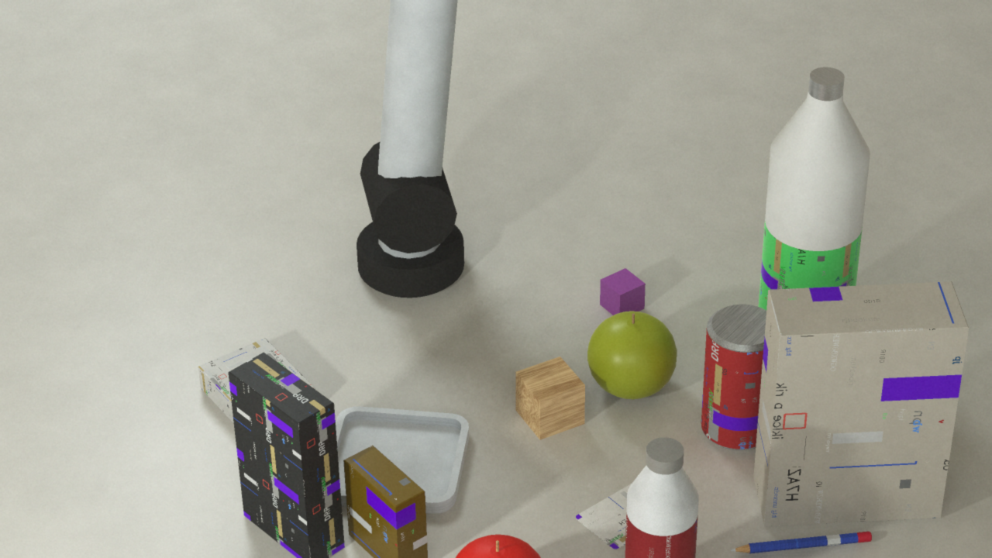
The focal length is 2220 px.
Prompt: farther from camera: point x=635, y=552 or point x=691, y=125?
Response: Point x=691, y=125

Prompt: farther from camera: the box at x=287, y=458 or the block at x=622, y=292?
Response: The block

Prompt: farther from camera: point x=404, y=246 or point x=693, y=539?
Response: Point x=404, y=246

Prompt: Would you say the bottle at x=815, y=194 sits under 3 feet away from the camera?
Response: No

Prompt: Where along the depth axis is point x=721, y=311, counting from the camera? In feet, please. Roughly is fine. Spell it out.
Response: Six feet

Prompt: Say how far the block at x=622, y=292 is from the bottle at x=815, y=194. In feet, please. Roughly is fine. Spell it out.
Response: One foot

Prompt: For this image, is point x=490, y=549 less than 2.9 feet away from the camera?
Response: No

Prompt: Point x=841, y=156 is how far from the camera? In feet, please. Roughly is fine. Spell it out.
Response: Six feet

